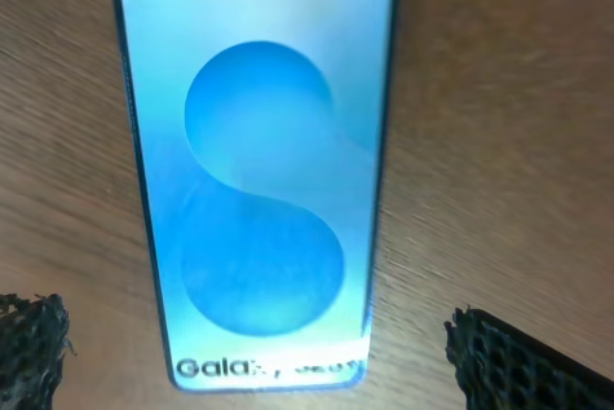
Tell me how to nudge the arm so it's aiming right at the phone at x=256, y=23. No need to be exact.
0 centimeters left and 6 centimeters up
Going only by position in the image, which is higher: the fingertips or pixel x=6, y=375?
the fingertips
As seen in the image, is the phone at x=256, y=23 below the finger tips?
no
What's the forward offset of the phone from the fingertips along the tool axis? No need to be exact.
5 centimeters
